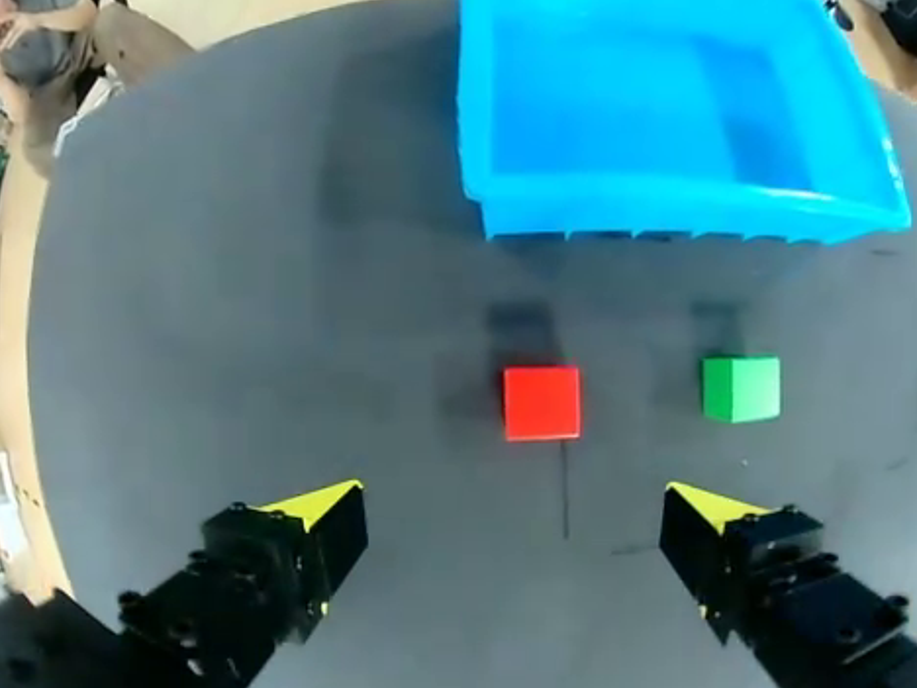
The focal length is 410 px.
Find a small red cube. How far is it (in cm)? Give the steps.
Pixel: (539, 393)
Edges: (504, 403), (579, 403)
Size in pixels = 579 - 504 = 75 px
Actual size ≈ 3.0 cm
Depth = focal length × actual size / size in pixels = 410 × 3.0 / 75 = 16.4 cm
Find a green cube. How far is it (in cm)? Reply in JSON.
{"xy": [739, 383], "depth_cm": 16.6}
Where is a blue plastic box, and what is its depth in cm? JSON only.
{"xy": [653, 85], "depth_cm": 19.7}
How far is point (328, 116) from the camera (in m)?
0.196
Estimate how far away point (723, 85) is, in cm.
20.0
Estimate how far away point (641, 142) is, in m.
0.195
